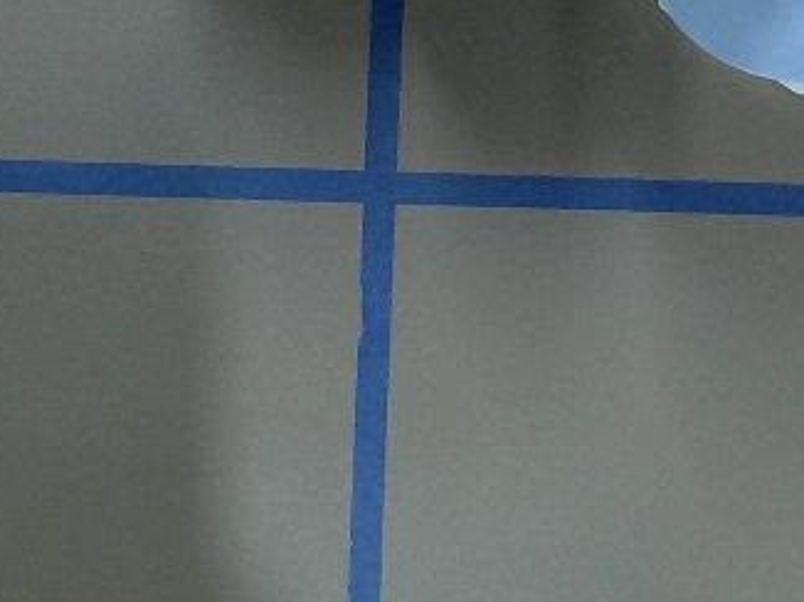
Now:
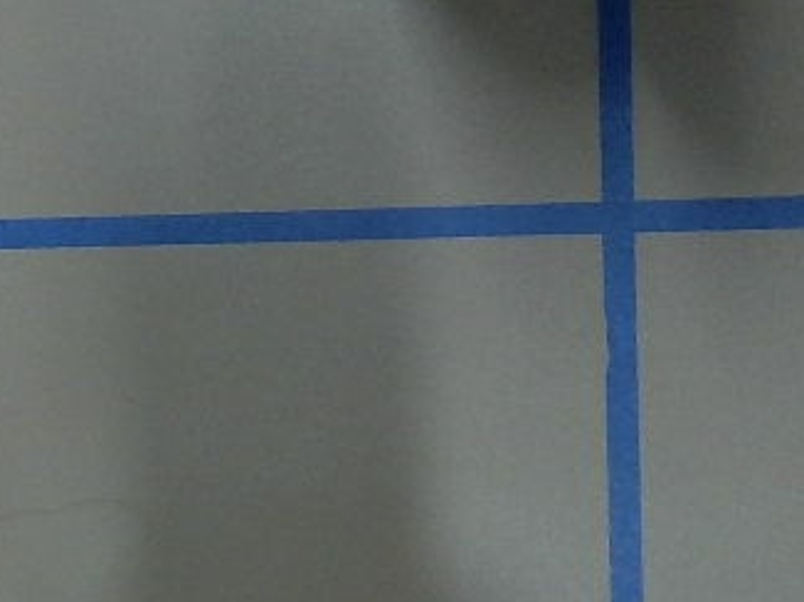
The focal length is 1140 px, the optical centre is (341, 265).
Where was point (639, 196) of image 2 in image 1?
[402, 167]
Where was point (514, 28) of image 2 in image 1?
out of view
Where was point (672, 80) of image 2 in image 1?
[440, 52]
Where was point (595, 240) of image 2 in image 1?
[356, 209]
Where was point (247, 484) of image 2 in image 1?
out of view
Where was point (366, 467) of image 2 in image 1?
[108, 432]
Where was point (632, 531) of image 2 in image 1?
[375, 506]
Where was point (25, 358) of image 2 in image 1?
out of view
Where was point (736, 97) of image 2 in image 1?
[502, 74]
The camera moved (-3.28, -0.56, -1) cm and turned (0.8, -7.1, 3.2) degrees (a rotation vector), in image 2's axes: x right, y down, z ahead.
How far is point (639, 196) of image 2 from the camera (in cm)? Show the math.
In image 1: (402, 167)
Lens distortion: small
Without the rotation = (402, 167) rotated by (-0.8, 7.1, -3.2) degrees = (540, 174)
Parallax in x = 540 - 639 = -99 px
Pixels from centre = 540 - 341 = 199 px
Depth = (focal length · move right - pixels from centre · move ahead) / parallax = (1140 · (-3.28) - 199 · (-1)) / (-99) = (-3739.2 - (-199)) / (-99) = -3540.2 / (-99) = 35.8 cm
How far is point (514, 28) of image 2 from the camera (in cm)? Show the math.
In image 1: out of view, so can't triangulate
Depth by eye ≈ 36.1 cm
